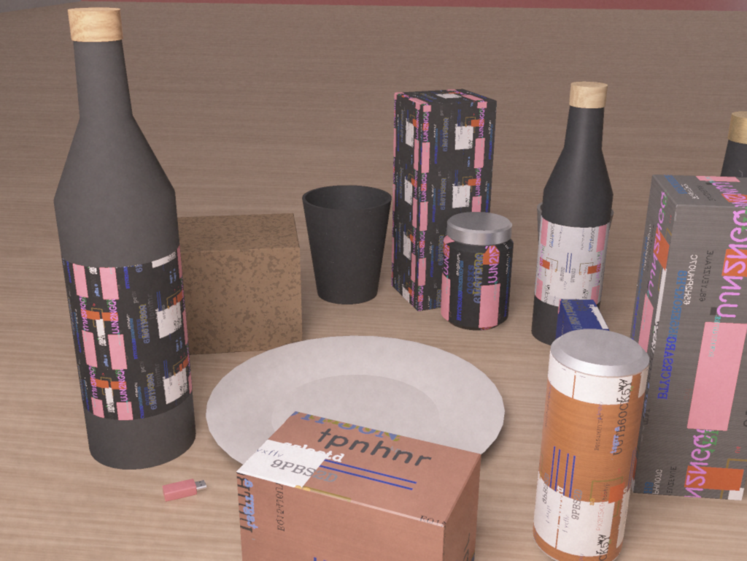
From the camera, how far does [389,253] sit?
0.979m

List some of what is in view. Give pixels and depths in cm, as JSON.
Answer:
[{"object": "plug", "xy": [182, 489], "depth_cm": 54.3}, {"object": "jar", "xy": [476, 270], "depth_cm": 75.5}]

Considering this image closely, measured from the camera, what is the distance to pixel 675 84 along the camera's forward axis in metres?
2.187

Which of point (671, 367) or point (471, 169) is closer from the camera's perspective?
point (671, 367)

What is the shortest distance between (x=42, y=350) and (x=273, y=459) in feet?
1.238

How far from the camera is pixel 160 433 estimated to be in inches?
22.49

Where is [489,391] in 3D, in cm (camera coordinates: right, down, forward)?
(9.0, 8.7, 64.5)

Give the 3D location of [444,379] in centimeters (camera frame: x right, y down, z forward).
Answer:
(5.8, 8.0, 67.4)

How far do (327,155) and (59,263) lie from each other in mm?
596

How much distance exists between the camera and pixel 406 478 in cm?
43.7

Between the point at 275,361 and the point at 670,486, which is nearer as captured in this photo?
the point at 670,486

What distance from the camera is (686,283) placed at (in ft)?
1.620

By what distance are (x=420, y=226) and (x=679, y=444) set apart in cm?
33.6

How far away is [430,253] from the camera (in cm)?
80.4

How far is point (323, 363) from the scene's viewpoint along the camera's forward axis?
0.701 m

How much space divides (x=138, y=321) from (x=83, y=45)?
17.2 centimetres

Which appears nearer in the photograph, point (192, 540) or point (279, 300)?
point (192, 540)

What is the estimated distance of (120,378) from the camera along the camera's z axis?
54.6cm
